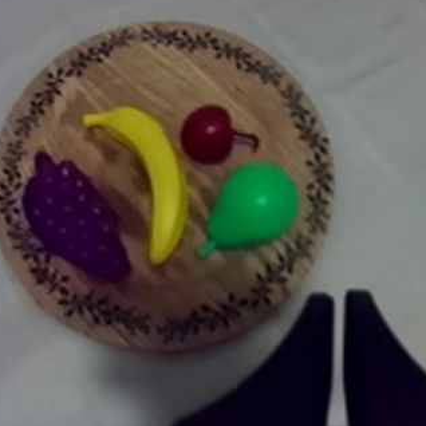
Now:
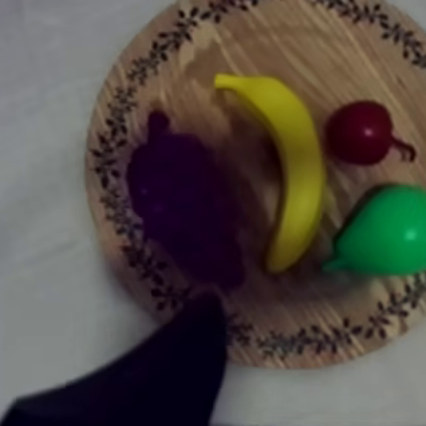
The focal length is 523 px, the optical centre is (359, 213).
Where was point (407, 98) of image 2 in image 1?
[247, 100]
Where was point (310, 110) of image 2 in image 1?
[165, 128]
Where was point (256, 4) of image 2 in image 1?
[108, 55]
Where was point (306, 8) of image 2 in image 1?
[149, 49]
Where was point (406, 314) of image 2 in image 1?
[285, 280]
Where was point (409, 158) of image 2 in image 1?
[254, 145]
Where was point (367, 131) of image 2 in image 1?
[210, 129]
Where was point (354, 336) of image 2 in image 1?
[241, 308]
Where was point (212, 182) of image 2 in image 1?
[89, 194]
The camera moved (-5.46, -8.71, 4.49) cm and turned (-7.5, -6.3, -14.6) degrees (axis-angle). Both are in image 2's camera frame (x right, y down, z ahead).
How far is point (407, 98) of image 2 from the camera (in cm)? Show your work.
Same point in image 1: (247, 100)
Lens distortion: small
With the camera's turn undone = (247, 100) rotated by (7.5, 6.3, 14.6) degrees = (344, 10)
Parallax in y = 10 - 98 = -88 px
Pixels from centre = 10 - 213 = -203 px
Depth = (focal length · move down - pixels from centre · move ahead) / parallax = (523 · (-8.71) - (-203) · 4.49) / (-88) = (-4555.33 - (-911.47)) / (-88) = -3643.86 / (-88) = 41.4 cm
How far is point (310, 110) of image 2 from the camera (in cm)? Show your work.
Same point in image 1: (165, 128)
Lens distortion: too large to triangulate
Depth ≈ 38.7 cm
